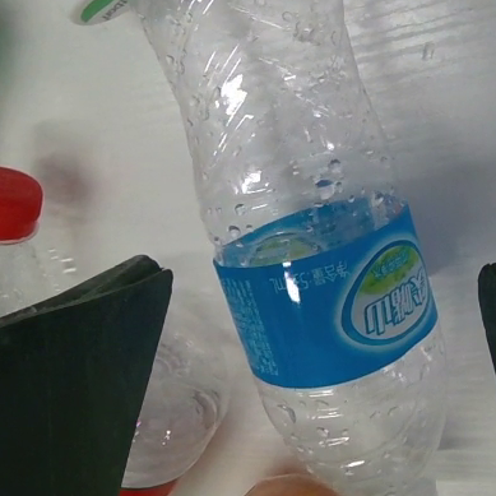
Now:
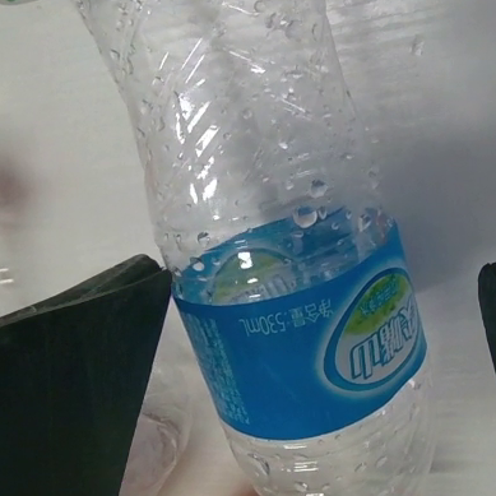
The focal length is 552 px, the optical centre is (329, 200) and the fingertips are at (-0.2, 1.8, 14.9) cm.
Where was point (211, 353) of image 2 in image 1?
[246, 312]
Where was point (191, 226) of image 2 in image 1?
[230, 199]
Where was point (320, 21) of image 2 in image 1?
[339, 32]
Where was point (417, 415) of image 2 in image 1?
[427, 374]
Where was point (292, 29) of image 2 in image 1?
[317, 40]
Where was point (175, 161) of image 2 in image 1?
[217, 147]
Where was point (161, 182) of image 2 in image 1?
[206, 164]
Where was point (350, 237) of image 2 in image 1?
[364, 210]
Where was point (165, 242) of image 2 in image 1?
[208, 216]
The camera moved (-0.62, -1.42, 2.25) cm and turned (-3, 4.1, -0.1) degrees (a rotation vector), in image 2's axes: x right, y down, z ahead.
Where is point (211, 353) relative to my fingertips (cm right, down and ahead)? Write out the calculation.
Match in image 1: (246, 312)
Lens distortion: small
Without the rotation = (246, 312) rotated by (3, -4.1, 0.1) degrees = (206, 283)
Shift in y = 283 - 353 = -70 px
Pixels from centre = 283 - 200 = 83 px
Depth = (focal length × move down - pixels from centre × move ahead) / shift = (552 × (-1.42) - 83 × 2.25) / (-70) = (-783.84 - 186.75) / (-70) = -970.59 / (-70) = 13.9 cm
Right of the camera = (x - centre x) × depth / focal length = (211 - 329) × 13.9 / 552 = -3.0 cm
Down from the camera = (y - centre y) × depth / focal length = (353 - 200) × 13.9 / 552 = 3.9 cm
Offset = (right, down, depth) - fingertips = (-3.0, 3.9, 13.9) - (-0.2, 1.8, 14.9) = (-2.8, 2.1, -1.0) cm
Between the fingers? maybe
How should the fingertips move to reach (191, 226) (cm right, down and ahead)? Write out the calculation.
Match in image 1: (230, 199)
Lens distortion: small
Without the rotation = (230, 199) rotated by (3, -4.1, 0.1) degrees = (188, 170)
Shift in y = 170 - 226 = -56 px
Pixels from centre = 170 - 200 = -30 px
Depth = (focal length × move down - pixels from centre × move ahead) / shift = (552 × (-1.42) - (-30) × 2.25) / (-56) = (-783.84 - (-67.5)) / (-56) = -716.34 / (-56) = 12.8 cm
Right of the camera = (x - centre x) × depth / focal length = (191 - 329) × 12.8 / 552 = -3.2 cm
Down from the camera = (y - centre y) × depth / focal length = (226 - 200) × 12.8 / 552 = 0.6 cm
Offset = (right, down, depth) - fingertips = (-3.2, 0.6, 12.8) - (-0.2, 1.8, 14.9) = (-3.0, -1.2, -2.1) cm
Between the fingers? no
